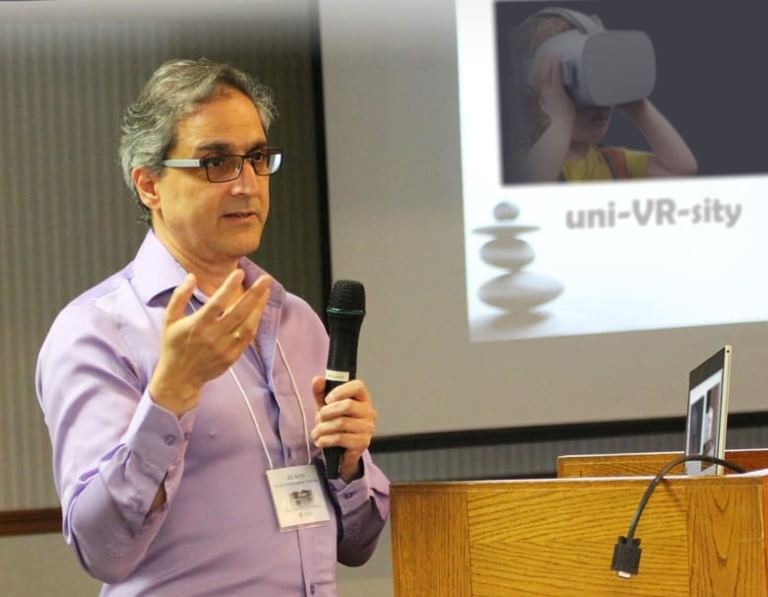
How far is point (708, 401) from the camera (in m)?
3.120
